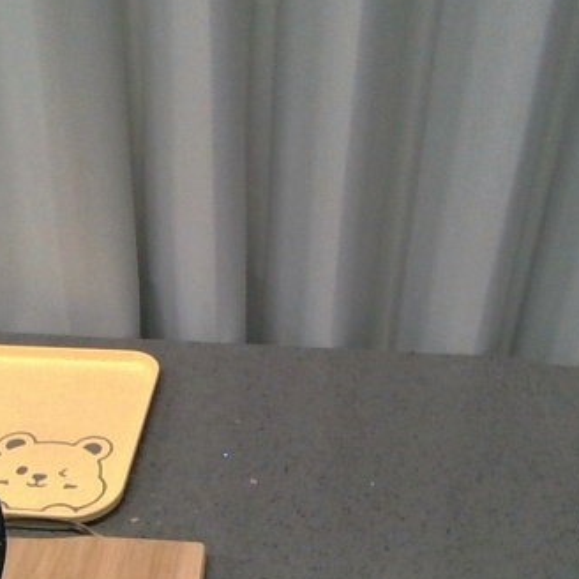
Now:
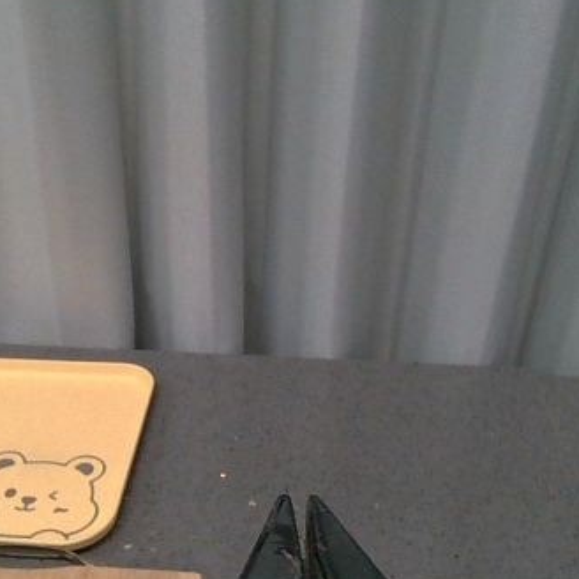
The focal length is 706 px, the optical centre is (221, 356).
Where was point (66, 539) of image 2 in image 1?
[75, 512]
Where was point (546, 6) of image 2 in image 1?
[536, 7]
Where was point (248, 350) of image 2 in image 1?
[250, 339]
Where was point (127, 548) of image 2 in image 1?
[134, 521]
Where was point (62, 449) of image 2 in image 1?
[71, 430]
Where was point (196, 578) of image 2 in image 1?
[200, 547]
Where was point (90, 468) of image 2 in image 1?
[98, 448]
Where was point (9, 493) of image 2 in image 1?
[21, 470]
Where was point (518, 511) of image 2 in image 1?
[508, 489]
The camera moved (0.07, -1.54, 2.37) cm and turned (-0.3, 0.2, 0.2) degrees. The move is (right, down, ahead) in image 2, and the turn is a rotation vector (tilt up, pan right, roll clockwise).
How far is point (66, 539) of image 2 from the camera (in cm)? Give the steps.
Match in image 1: (75, 512)
Lens distortion: small
Without the rotation = (75, 512) rotated by (0.3, -0.2, -0.2) degrees = (73, 509)
Parallax in y = 509 - 539 = -30 px
Pixels from centre = 509 - 356 = 153 px
Depth = (focal length * move down - pixels from centre * move ahead) / parallax = (706 * (-1.54) - 153 * 2.37) / (-30) = (-1087.24 - 362.61) / (-30) = -1449.85 / (-30) = 48.3 cm
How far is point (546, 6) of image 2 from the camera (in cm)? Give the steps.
Match in image 1: (536, 7)
Lens distortion: small
Without the rotation = (536, 7) rotated by (0.3, -0.2, -0.2) degrees = (533, 2)
Parallax in x = 533 - 546 = -13 px
Pixels from centre = 533 - 221 = 312 px
Depth = (focal length * move right - pixels from centre * move ahead) / parallax = (706 * 0.07 - 312 * 2.37) / (-13) = (49.42 - 739.44) / (-13) = -690.02 / (-13) = 53.1 cm
